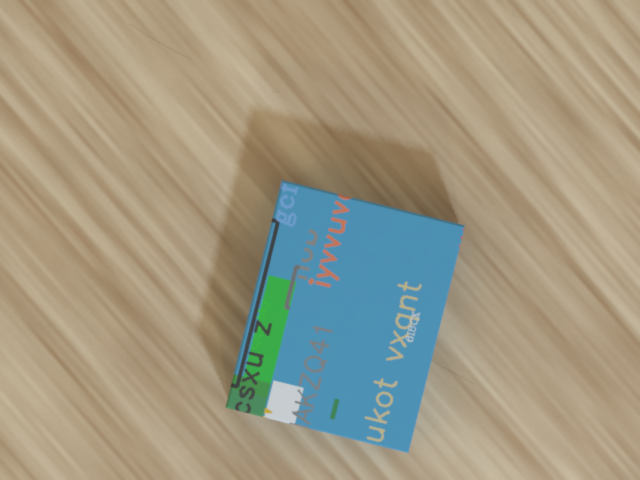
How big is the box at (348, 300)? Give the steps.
Actual size ≈ 8.6 cm
Edges: (317, 429), (373, 203)
Apparent size = √((373 - 317)² + (429 - 203)²) = 233 px
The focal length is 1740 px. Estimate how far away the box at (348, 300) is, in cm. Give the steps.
Distance from the camera = focal length · actual size / apparent size = 1740 · 8.6 / 233 = 64.2 cm
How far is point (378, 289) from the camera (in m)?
0.64
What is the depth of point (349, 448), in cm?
66.6
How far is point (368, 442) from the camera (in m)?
0.64
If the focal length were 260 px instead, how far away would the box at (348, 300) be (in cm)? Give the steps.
Distance from the camera = focal length · actual size / apparent size = 260 · 8.6 / 233 = 9.6 cm
